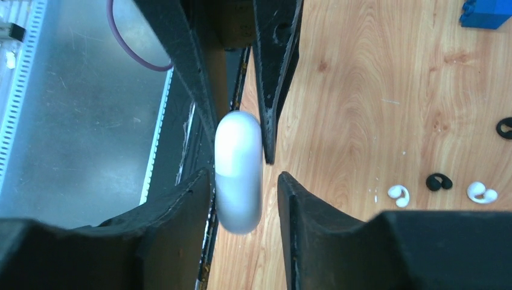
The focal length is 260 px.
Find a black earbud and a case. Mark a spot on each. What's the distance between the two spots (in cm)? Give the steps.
Black earbud: at (439, 181), depth ≈ 31.4 cm
Case: at (238, 169), depth ≈ 13.2 cm
Offset in the image plane ≈ 23.7 cm
Depth offset = 31.4 - 13.2 = 18.2 cm
Total distance = √(offset in the image plane² + depth offset²) = √(23.7² + 18.2²) = 29.9 cm
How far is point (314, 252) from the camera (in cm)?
6.1
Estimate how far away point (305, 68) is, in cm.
38.5
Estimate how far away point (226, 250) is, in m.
0.388
